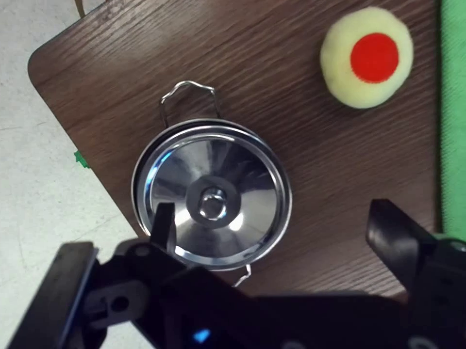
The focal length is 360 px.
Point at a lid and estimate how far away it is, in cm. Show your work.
Position in the image: (210, 170)
Edge pixels: (149, 144), (277, 241)
Size in pixels = √((277 − 149)² + (241 − 144)²) = 161 px
Physical size ≈ 9.9 cm
Depth = focal length × physical size / size in pixels = 360 × 9.9 / 161 = 22.1 cm
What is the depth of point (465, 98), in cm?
21.5
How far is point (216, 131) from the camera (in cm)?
20.6
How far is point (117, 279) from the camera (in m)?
0.110
